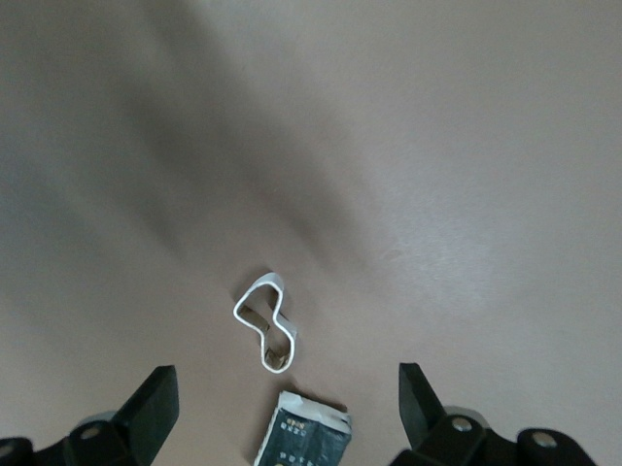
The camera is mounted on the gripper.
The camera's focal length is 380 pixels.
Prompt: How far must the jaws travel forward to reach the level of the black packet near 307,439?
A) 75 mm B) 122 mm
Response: A

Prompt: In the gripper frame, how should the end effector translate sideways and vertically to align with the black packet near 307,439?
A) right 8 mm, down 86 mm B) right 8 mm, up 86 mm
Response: A

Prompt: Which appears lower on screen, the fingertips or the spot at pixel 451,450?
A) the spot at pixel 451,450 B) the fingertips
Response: A

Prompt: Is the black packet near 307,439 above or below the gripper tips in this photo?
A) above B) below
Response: B

